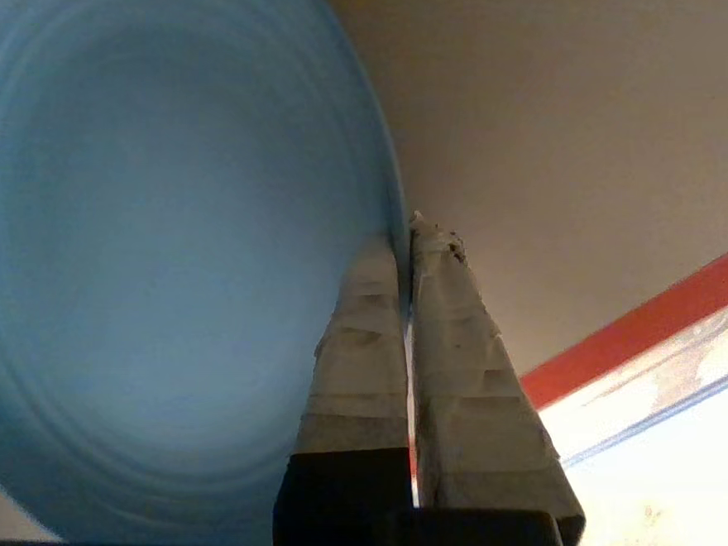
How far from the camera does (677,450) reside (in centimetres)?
55.0

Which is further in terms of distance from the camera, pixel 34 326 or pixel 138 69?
pixel 34 326

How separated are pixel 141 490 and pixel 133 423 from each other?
2.2 cm

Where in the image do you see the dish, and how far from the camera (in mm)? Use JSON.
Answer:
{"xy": [143, 251], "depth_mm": 172}

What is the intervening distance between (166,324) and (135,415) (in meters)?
0.03

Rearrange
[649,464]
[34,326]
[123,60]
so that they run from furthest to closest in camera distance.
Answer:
[649,464] > [34,326] > [123,60]

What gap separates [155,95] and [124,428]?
108 millimetres

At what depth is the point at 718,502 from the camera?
0.54m

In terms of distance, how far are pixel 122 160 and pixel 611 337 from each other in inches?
5.89

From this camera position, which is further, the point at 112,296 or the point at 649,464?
the point at 649,464

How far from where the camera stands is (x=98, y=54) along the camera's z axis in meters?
0.16

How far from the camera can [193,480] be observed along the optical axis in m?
0.17

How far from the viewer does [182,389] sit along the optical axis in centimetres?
17.2

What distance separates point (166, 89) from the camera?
0.517 ft

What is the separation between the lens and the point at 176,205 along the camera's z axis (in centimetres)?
16.6

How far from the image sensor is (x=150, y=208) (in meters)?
0.17

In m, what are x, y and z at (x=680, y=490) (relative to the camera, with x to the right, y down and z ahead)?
(0.329, 0.227, 0.551)

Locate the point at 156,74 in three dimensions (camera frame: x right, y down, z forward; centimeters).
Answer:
(-6.2, -5.9, 15.7)
